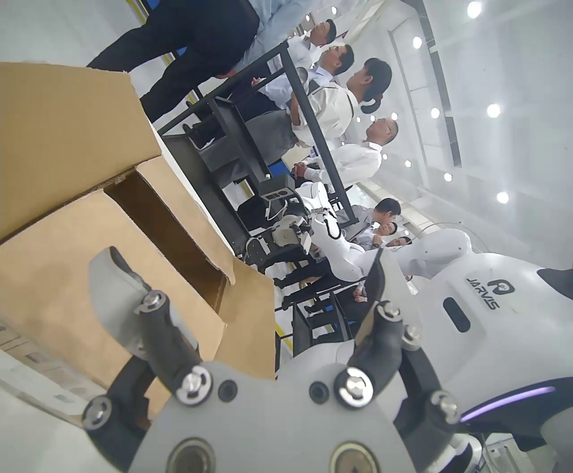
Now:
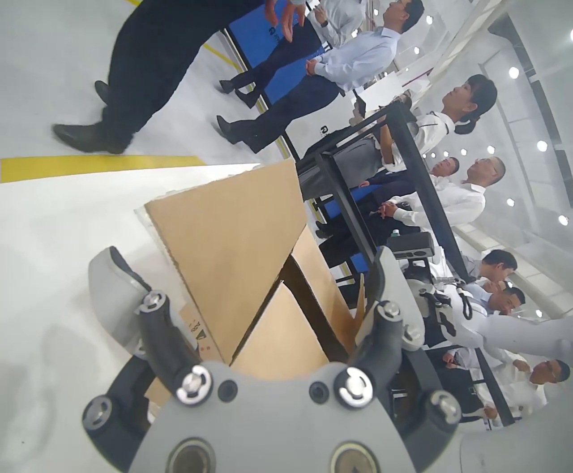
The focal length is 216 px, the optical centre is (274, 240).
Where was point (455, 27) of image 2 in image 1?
out of view
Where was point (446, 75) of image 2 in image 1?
[359, 40]
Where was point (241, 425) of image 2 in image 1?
on the gripper
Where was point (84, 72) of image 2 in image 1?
out of view
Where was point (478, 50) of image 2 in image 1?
[388, 16]
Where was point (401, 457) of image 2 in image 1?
on the gripper
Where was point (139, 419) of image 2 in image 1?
on the gripper
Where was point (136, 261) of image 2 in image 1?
out of view
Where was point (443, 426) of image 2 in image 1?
on the gripper
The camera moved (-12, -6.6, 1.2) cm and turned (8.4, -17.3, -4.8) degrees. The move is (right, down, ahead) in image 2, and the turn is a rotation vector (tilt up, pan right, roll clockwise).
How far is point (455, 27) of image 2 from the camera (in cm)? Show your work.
Same point in image 1: out of view, so can't triangulate
Estimated depth ≈ 405.1 cm
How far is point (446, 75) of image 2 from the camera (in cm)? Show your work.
Same point in image 1: (359, 40)
Lens distortion: too large to triangulate
Estimated depth ≈ 474.4 cm
